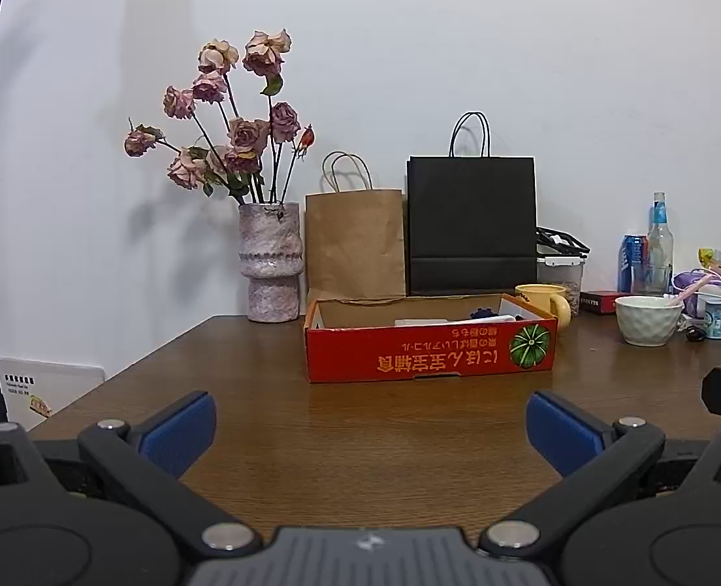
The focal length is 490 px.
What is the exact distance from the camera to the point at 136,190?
3.540ft

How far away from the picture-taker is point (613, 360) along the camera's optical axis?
634 millimetres

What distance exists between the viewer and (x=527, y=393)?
545 mm

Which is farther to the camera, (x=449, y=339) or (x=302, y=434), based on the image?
(x=449, y=339)

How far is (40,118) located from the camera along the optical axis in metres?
1.065

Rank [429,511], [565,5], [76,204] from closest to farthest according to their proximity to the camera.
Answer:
[429,511], [565,5], [76,204]

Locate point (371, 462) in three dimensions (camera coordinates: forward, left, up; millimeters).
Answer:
(405, -9, -147)

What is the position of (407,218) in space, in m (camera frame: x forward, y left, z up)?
(0.999, -0.096, 0.154)

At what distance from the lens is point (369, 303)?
0.820 meters

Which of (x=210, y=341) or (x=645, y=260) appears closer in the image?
(x=210, y=341)

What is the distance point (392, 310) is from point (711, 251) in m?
0.805

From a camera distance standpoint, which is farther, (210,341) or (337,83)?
(337,83)

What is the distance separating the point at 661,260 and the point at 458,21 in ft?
2.368

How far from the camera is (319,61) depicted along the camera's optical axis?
1.008m

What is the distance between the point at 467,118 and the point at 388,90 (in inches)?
7.30

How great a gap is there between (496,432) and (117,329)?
1019 millimetres

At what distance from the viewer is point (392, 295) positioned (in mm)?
981

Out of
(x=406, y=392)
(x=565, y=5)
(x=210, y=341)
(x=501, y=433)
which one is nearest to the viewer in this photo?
(x=501, y=433)

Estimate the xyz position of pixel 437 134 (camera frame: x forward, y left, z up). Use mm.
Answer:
(1017, -168, 345)

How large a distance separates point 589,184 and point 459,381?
0.678m

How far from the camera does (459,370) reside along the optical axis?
0.612 meters

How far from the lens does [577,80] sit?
97.3cm

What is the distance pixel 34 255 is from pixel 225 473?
1105mm
